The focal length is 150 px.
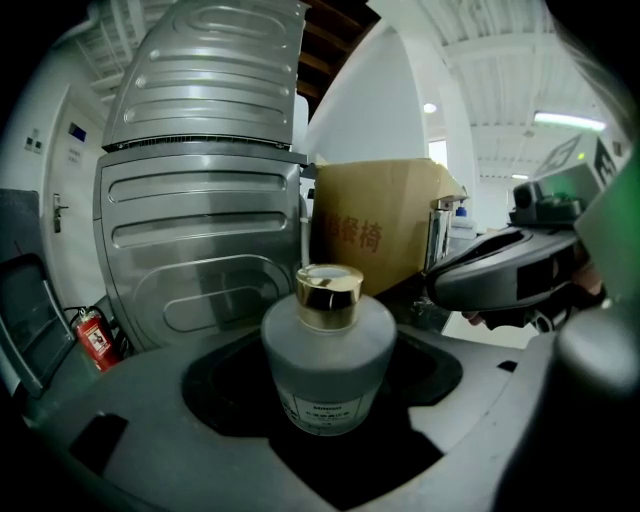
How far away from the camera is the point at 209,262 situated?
28.0 centimetres

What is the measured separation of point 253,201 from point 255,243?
0.096 metres

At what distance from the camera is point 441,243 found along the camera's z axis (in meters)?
0.267

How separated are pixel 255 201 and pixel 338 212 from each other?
0.987 ft

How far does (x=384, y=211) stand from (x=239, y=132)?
0.410m

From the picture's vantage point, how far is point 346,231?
0.508 metres

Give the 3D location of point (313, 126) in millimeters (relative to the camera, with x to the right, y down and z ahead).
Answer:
(-99, -1471, 1430)

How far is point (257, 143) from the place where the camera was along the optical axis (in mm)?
285

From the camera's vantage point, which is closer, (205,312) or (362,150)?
(205,312)

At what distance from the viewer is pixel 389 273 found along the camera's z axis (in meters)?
0.410

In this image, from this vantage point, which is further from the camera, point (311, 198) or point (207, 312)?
point (311, 198)

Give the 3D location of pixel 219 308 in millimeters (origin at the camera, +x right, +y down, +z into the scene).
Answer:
(-244, 130, 307)

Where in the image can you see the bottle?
(328, 345)

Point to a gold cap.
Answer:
[328, 286]

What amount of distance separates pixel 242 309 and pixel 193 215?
245 millimetres

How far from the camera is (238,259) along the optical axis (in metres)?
0.317

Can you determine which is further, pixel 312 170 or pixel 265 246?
pixel 312 170

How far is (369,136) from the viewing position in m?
0.949

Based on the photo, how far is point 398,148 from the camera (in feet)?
2.652
